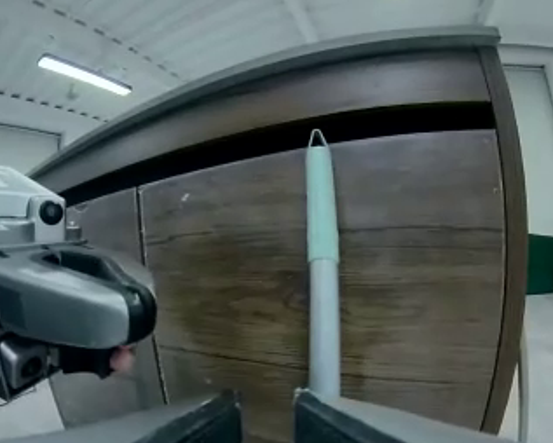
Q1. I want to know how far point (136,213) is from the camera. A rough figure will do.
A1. 31 cm

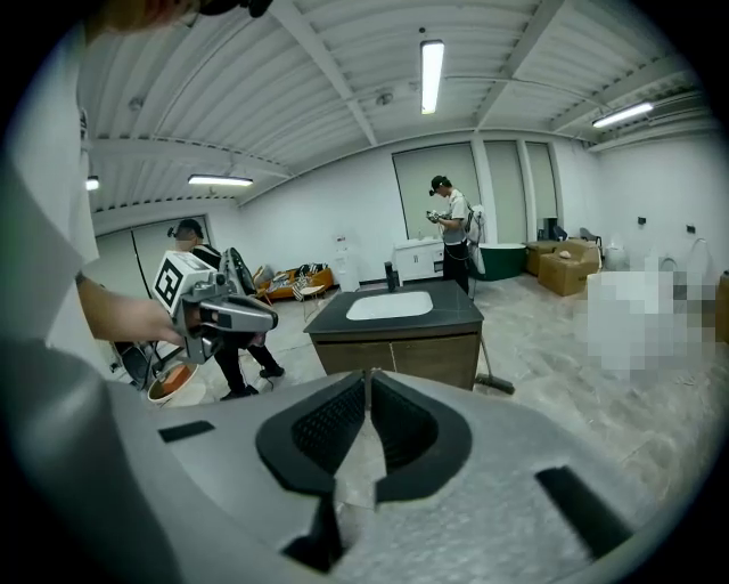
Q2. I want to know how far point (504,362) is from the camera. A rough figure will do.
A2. 114 cm

